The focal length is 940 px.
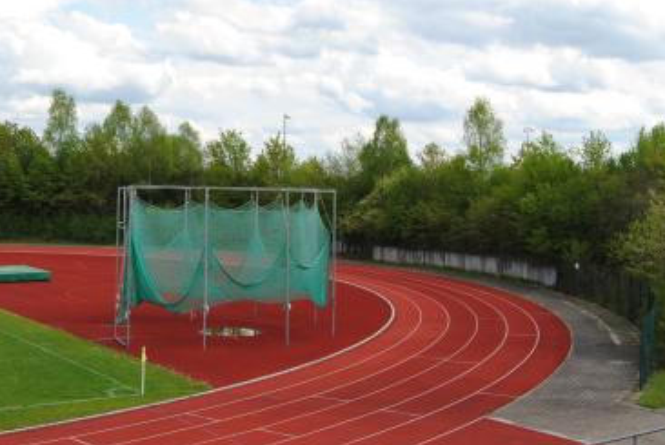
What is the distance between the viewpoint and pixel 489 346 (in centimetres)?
3613

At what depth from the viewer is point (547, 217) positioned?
57.8 metres

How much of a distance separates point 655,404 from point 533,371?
555cm

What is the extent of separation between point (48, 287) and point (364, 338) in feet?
74.6

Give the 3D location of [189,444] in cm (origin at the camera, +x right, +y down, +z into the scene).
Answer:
(-319, 495, 2095)

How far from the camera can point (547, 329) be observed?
40884mm

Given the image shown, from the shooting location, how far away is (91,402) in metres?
24.7

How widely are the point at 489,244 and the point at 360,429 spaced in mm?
43105

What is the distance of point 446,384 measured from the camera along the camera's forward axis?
1134 inches

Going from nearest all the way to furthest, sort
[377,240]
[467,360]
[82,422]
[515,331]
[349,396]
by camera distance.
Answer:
[82,422]
[349,396]
[467,360]
[515,331]
[377,240]

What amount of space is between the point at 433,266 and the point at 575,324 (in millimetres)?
28202

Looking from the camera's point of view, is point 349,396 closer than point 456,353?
Yes

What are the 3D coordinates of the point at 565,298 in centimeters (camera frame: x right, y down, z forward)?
(1253, 409, 5205)

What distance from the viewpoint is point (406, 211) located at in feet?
246

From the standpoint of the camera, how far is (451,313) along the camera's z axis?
4500 centimetres

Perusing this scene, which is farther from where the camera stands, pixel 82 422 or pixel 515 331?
pixel 515 331

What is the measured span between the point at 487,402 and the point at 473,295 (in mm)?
26337

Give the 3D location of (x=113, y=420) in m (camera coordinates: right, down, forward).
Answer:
(-5.38, 4.87, 22.90)

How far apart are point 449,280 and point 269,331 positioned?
24.2 metres

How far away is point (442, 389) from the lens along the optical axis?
91.8ft

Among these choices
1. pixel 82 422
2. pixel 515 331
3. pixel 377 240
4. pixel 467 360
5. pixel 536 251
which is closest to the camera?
pixel 82 422

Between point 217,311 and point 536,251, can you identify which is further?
point 536,251

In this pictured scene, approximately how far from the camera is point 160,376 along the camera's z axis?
1119 inches
